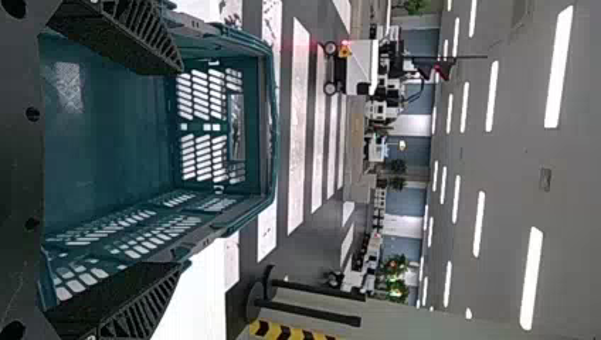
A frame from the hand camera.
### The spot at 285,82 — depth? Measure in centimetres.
~294.9 cm

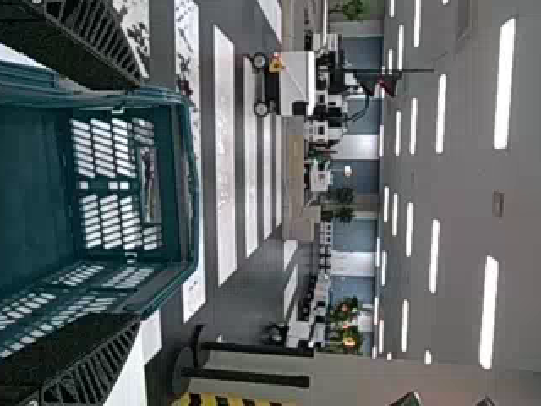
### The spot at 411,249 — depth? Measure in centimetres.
~803.8 cm

